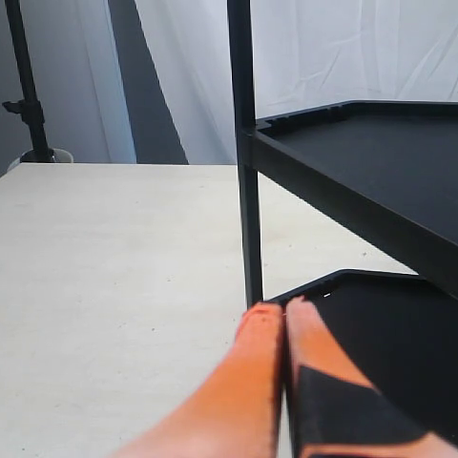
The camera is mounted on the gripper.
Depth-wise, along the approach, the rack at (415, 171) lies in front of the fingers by 163 millimetres.
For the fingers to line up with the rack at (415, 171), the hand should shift 77 millimetres to the right.
